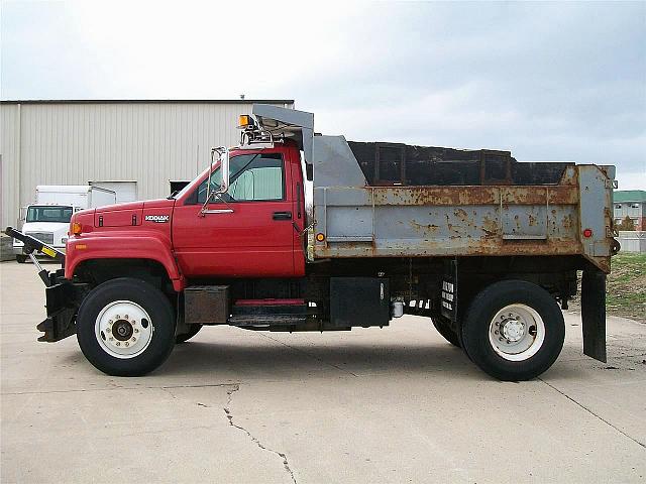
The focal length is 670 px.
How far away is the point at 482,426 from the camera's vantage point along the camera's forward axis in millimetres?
5617

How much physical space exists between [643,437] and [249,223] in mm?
4339

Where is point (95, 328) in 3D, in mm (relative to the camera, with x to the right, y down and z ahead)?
(-2456, 931, 7199)

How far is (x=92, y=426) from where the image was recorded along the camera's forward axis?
5566 mm

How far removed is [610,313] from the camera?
12.7 meters

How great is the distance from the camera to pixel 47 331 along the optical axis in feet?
24.5

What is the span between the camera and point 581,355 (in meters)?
8.67

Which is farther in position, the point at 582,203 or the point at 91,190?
the point at 91,190

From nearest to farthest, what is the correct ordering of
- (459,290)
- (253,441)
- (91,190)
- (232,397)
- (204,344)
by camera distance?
(253,441), (232,397), (459,290), (204,344), (91,190)

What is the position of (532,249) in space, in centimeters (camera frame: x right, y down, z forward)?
(225, 8, 718)

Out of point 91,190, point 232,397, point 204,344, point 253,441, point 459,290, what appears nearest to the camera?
point 253,441

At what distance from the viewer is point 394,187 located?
282 inches

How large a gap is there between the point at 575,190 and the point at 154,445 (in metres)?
4.98

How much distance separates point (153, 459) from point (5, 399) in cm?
236

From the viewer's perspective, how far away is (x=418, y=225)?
23.5 ft

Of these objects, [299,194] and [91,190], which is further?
[91,190]

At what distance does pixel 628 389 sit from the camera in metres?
6.85

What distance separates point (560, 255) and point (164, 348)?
452cm

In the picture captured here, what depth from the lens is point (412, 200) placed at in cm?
712

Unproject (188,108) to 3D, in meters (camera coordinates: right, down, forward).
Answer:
(-6.56, -6.52, 32.50)

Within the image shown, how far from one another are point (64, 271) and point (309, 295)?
114 inches

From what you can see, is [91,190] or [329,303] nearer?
[329,303]

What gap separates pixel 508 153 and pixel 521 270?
1.36m
